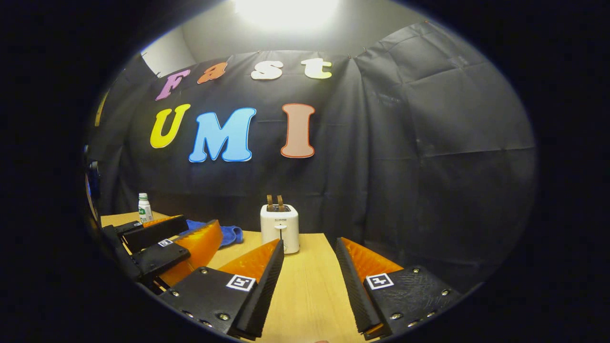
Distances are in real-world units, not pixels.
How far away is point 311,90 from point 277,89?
0.629ft

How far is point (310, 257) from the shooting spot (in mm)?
406

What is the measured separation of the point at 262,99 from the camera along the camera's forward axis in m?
0.70

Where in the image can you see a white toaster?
(280,228)

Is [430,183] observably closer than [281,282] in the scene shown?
No

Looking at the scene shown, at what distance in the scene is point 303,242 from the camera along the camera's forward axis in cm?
53.4

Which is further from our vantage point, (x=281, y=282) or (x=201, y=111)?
(x=201, y=111)

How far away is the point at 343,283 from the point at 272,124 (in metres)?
0.76

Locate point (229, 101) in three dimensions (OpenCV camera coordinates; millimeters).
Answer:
(-429, -474, 674)

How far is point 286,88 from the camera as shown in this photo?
0.72 m

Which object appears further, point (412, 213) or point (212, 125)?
point (212, 125)

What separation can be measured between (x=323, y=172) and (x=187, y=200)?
0.75 metres

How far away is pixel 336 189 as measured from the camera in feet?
2.27

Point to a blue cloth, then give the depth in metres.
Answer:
[231, 233], 0.498 metres

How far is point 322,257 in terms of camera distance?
40.2 cm

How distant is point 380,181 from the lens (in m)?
0.51

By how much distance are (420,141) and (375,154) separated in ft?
0.64

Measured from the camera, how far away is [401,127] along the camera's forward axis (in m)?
0.47

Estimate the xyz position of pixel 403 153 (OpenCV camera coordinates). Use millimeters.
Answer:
(344, -91, 458)
